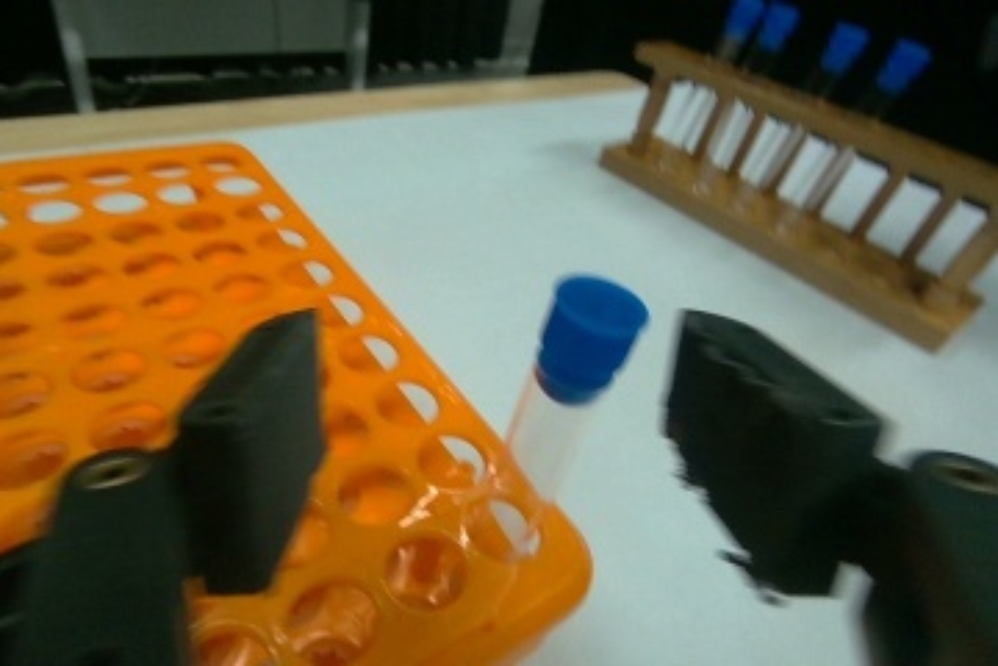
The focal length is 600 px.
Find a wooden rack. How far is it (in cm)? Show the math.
Location: (916, 298)
Endpoints: (638, 122), (983, 266)
Size in pixels = √((983 − 638)² + (266 − 122)²) = 374 px
True size ≈ 21.5 cm
Distance = focal length × true size ÷ size in pixels = 600 × 21.5 ÷ 374 = 34.5 cm
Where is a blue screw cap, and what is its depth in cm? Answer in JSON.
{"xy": [907, 62], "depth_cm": 30.5}
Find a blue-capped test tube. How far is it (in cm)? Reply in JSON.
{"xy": [597, 314], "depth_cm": 10.0}
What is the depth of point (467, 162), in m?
0.415
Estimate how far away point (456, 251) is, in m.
0.326
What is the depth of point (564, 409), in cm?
11.0
